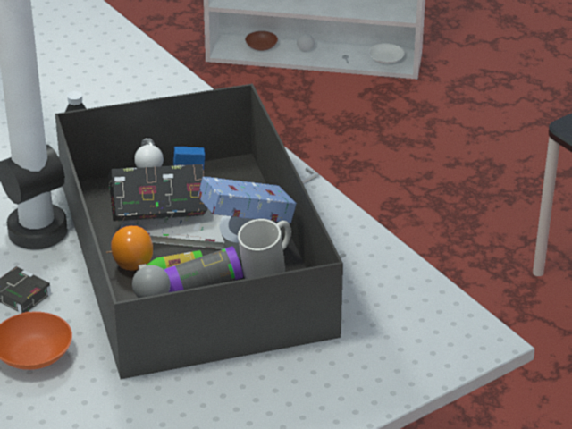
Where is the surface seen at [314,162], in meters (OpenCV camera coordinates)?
(0.081, -0.150, 4.640)

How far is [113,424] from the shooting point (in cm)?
269.8

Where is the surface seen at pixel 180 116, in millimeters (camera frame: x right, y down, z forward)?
(-210, -196, 3228)

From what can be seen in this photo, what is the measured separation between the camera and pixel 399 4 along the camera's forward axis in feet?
16.334

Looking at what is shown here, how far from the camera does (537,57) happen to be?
16.744ft

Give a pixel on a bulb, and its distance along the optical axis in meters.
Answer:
[148, 155], 3.105 meters

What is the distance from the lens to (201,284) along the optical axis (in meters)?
2.880

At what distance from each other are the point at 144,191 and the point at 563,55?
238.8cm

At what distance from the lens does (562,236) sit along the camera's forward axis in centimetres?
436.3

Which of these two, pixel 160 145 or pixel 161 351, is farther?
pixel 160 145

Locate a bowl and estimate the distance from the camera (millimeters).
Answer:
(34, 340), 2863 millimeters

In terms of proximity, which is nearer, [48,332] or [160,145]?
[48,332]

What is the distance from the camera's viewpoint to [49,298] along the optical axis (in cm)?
296.0

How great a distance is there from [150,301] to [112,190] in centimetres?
42.7

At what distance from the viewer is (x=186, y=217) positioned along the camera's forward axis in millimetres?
3127

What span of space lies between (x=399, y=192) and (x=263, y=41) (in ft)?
2.895

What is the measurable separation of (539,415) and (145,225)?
120.7 centimetres

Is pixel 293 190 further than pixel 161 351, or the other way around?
pixel 293 190

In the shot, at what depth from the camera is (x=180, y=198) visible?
10.122 feet
